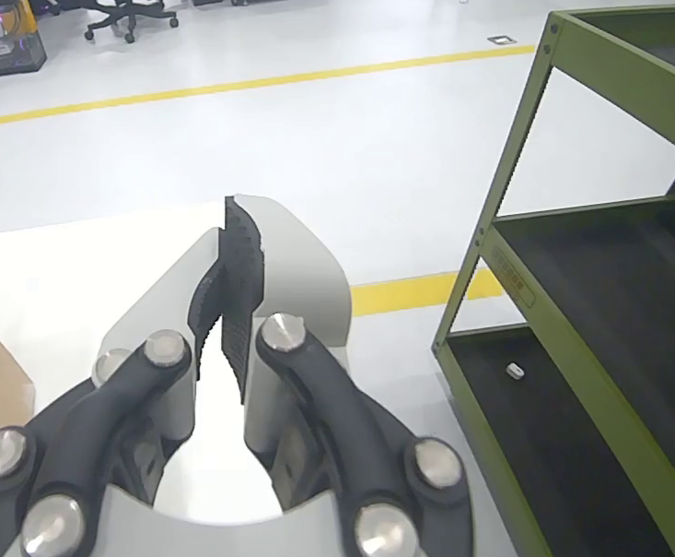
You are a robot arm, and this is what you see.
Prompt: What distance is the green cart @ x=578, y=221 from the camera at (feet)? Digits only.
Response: 2.7

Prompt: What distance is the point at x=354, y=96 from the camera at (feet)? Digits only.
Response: 7.5

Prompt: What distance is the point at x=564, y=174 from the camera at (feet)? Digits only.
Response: 5.9

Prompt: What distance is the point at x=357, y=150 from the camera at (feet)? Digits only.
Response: 6.3

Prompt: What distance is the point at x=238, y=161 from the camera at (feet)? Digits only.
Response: 6.0

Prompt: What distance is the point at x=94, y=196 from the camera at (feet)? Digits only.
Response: 5.2

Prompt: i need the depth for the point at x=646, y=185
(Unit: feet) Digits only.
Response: 5.7

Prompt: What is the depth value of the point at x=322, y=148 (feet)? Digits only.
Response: 6.3

